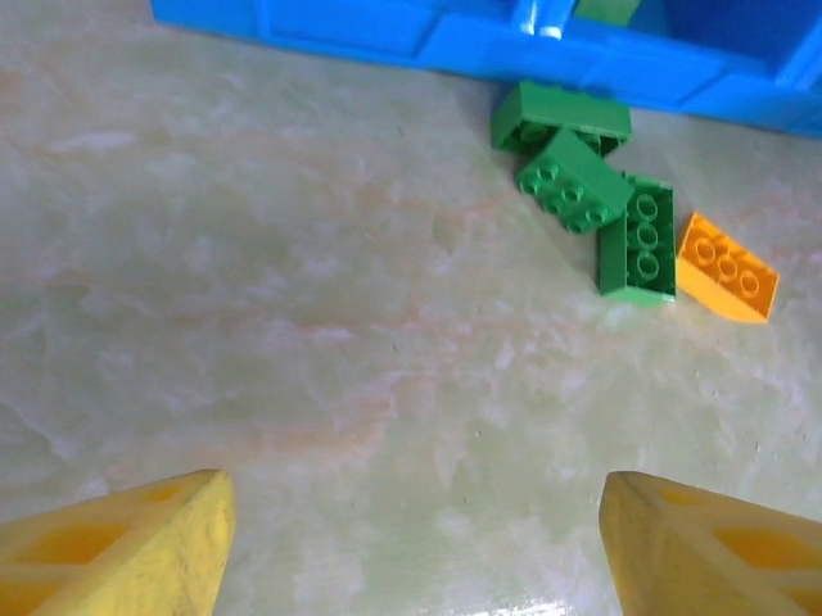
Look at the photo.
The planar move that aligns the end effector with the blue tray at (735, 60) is 15.8cm to the right and 5.8cm up.
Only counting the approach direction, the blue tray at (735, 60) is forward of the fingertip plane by 21.6cm.
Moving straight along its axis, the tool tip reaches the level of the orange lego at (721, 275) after 17.5cm.
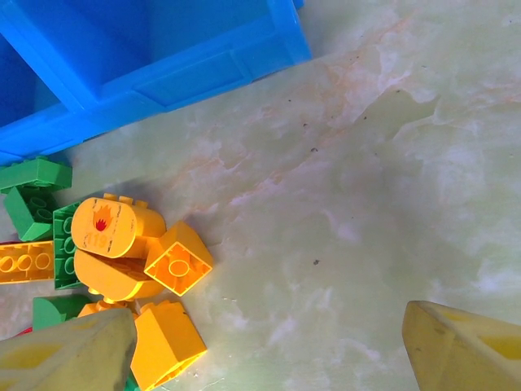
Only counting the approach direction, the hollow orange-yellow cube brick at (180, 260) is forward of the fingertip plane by 9.9cm.
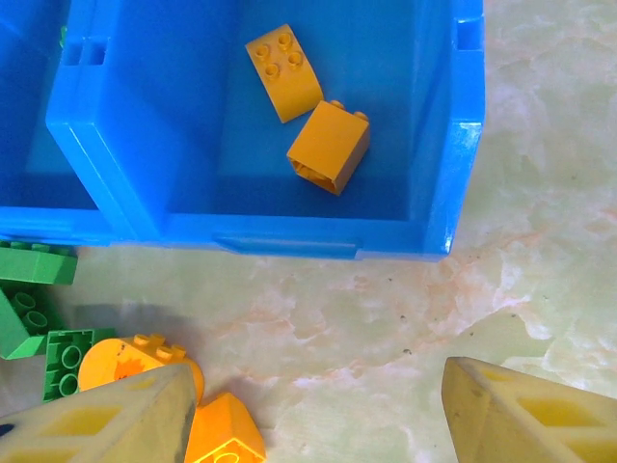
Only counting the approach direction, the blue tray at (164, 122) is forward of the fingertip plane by 12.4cm.
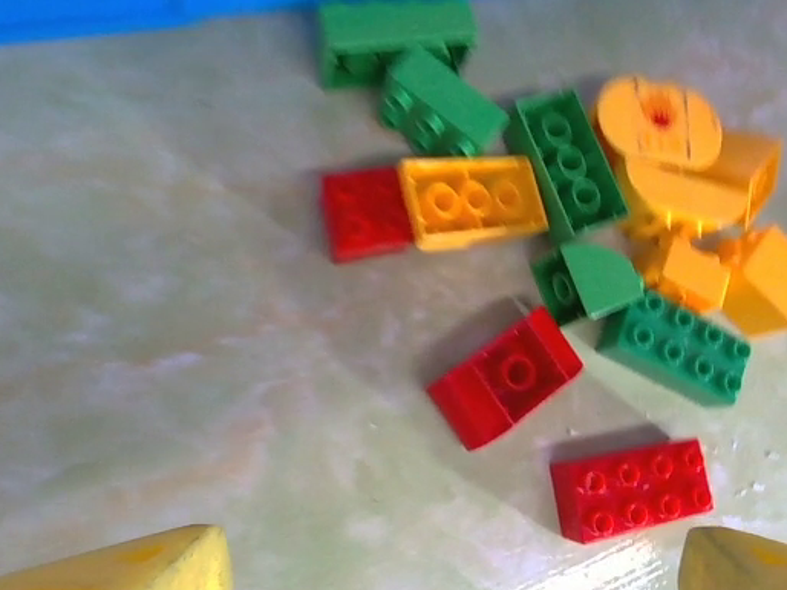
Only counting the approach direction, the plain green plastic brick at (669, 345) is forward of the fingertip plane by 15.8cm.
